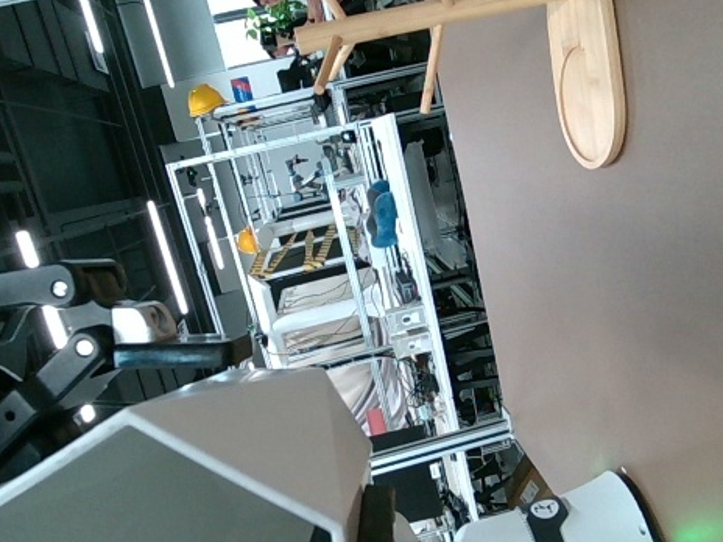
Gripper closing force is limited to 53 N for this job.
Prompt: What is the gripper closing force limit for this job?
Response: 53 N

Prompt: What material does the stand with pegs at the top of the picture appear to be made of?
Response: Light-coloured wood

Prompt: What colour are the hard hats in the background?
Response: Yellow

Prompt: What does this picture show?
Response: A tilted view of a workshop or lab with metal frames, a wooden stand with pegs on a brown tabletop, and parts of robotic equipment in the foreground.

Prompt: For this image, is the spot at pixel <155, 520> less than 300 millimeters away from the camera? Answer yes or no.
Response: yes

